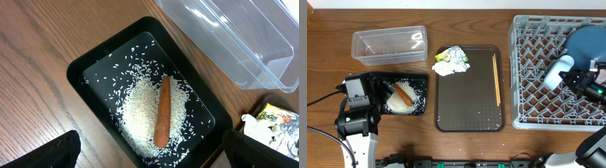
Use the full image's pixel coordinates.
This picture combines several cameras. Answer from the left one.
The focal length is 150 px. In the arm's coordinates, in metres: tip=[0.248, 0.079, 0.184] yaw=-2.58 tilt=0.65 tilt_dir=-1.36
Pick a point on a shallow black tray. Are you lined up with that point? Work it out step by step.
Shallow black tray: at (77, 70)
Spot straight below the gripper: (123, 116)
Gap right in the picture ≈ -0.083 m
Gap up in the picture ≈ 0.079 m
Picture right, in the arm's axes = (cos(yaw), sin(yaw)) = (cos(-2.58), sin(-2.58)) = (-0.846, -0.533)
Picture up, in the arm's axes = (-sin(yaw), cos(yaw)) = (0.533, -0.846)
Move = gap right × picture right + gap up × picture up = -0.083 × (-0.846, -0.533) + 0.079 × (0.533, -0.846) = (0.112, -0.023) m
Goal = tip + move = (0.248, 0.079) + (0.112, -0.023) = (0.360, 0.056) m
Length of the move = √(0.112² + (-0.023)²) = 0.114 m
Lined up (within 0.02 m)? 0.114 ≥ 0.02, so no
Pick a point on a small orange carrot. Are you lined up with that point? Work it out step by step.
Small orange carrot: at (162, 112)
Spot straight below the gripper: (123, 116)
Gap right in the picture ≈ 0.066 m
Gap up in the picture ≈ 0.011 m
Picture right, in the arm's axes = (cos(yaw), sin(yaw)) = (cos(-2.58), sin(-2.58)) = (-0.846, -0.533)
Picture up, in the arm's axes = (-sin(yaw), cos(yaw)) = (0.533, -0.846)
Move = gap right × picture right + gap up × picture up = 0.066 × (-0.846, -0.533) + 0.011 × (0.533, -0.846) = (-0.050, -0.044) m
Goal = tip + move = (0.248, 0.079) + (-0.050, -0.044) = (0.198, 0.035) m
Length of the move = √((-0.050)² + (-0.044)²) = 0.067 m
Lined up (within 0.02 m)? 0.067 ≥ 0.02, so no
